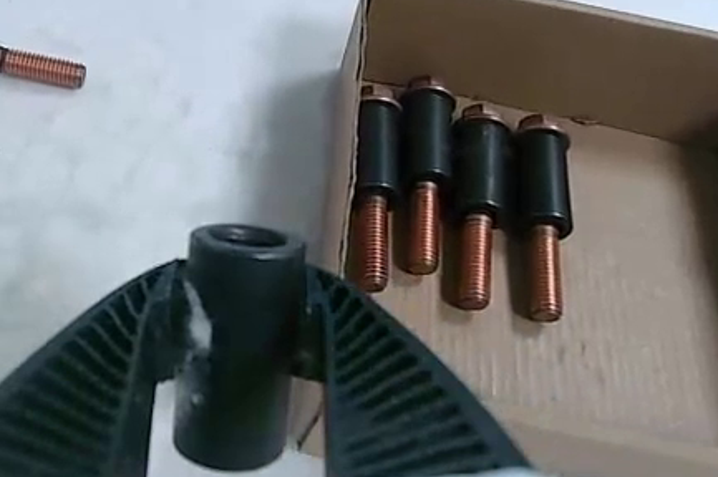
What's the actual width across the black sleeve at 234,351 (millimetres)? 19
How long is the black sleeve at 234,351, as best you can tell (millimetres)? 42
